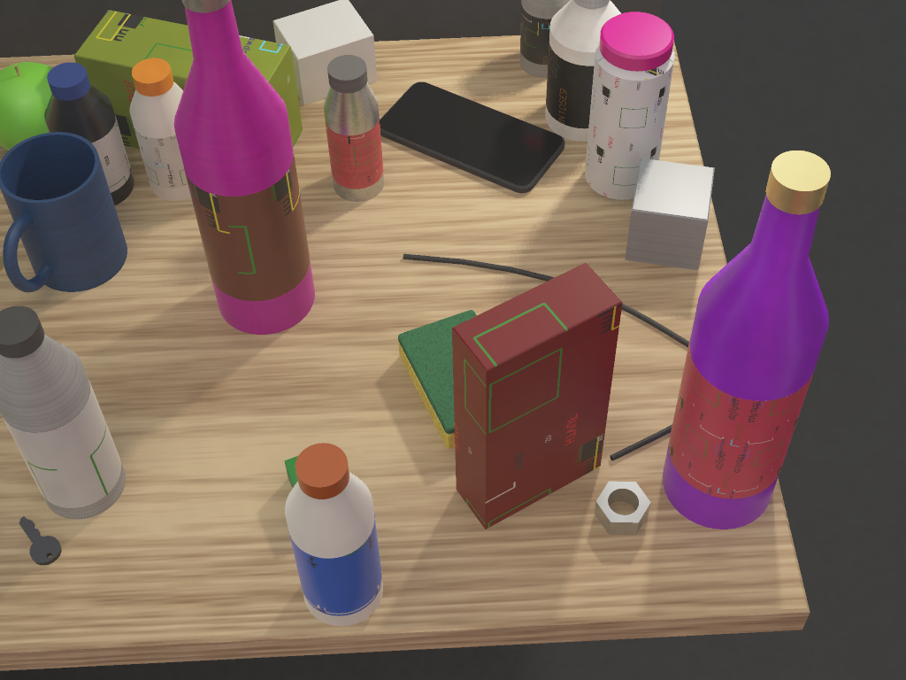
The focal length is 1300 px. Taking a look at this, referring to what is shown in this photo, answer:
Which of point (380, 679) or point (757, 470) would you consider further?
point (380, 679)

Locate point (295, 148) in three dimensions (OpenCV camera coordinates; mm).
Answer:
(-136, -166, 1120)

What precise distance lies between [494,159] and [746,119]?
1.459 metres

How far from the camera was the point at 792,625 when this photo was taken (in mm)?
859

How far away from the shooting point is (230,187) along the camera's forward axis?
0.869 m

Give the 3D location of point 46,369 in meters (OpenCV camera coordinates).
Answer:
(-0.248, 0.018, 0.789)

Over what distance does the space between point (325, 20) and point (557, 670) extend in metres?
0.991

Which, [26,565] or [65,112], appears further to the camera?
[65,112]

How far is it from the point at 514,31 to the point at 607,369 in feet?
1.995

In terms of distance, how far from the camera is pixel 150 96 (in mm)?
1006

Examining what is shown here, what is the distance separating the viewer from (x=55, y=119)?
1012 millimetres

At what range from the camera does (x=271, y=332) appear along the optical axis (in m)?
0.992

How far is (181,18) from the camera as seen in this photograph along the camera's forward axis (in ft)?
4.247

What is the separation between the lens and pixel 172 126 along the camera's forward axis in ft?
3.355

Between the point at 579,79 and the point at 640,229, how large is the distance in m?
0.149

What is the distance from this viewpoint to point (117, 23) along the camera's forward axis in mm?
1081
